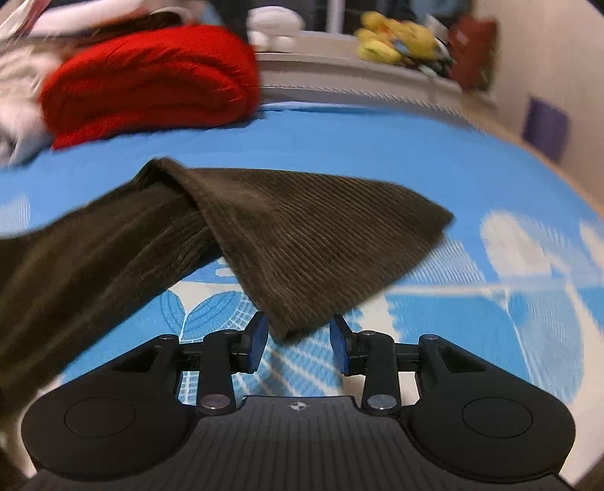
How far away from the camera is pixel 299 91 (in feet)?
2.857

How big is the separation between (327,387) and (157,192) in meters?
0.282

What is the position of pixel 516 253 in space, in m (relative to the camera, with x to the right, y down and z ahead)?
(0.289, 0.000, 0.296)

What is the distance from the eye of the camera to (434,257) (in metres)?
0.283

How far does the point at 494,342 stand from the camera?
202 mm

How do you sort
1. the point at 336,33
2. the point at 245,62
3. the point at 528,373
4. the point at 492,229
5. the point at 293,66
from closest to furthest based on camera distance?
the point at 528,373
the point at 492,229
the point at 245,62
the point at 293,66
the point at 336,33

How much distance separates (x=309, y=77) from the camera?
90.5 centimetres

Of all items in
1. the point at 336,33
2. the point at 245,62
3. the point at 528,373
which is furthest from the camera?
the point at 336,33

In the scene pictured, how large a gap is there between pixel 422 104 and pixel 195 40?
2.904ft

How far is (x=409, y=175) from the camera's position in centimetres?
42.5

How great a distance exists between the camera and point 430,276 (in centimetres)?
26.1

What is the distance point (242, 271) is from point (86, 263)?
0.149 m

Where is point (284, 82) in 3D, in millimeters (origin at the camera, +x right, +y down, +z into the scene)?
(-60, -638, 916)

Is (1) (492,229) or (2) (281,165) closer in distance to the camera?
(1) (492,229)

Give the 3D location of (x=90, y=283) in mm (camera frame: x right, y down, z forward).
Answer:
(-184, 26, 198)

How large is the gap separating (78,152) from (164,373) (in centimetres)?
68.9

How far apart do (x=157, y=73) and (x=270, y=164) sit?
32.7cm

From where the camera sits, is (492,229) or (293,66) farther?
(293,66)

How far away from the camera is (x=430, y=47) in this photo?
0.848 meters

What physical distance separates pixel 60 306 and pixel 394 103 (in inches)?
41.14

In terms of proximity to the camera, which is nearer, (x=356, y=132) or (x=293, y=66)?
(x=356, y=132)

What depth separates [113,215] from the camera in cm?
27.1

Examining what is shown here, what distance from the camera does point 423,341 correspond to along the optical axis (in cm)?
8.8
